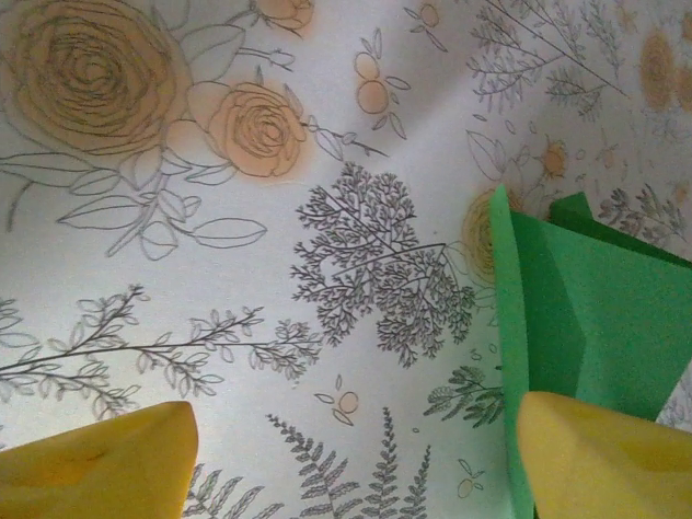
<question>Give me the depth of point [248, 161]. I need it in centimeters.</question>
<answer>About 12.1 cm.</answer>
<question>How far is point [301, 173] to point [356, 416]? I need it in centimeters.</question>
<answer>Roughly 8.2 cm in a straight line.</answer>
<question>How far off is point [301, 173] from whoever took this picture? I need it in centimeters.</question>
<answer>Depth: 13.0 cm.</answer>
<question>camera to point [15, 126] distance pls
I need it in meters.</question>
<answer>I'd say 0.093 m.</answer>
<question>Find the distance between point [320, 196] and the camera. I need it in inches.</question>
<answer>Roughly 5.3 in from the viewpoint.</answer>
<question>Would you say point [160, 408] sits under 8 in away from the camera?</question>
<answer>Yes</answer>
